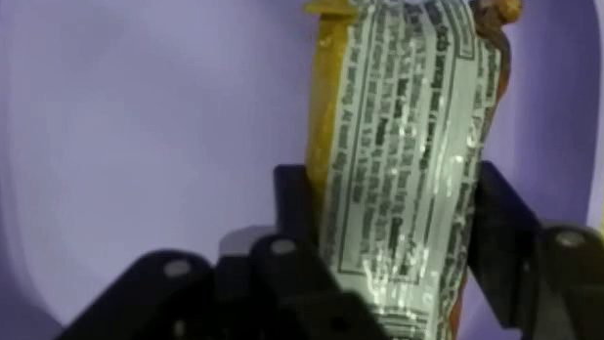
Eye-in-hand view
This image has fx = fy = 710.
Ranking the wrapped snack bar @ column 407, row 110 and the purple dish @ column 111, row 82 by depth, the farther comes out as the purple dish.
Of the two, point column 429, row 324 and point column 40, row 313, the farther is point column 40, row 313.
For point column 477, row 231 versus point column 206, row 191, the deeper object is point column 206, row 191.
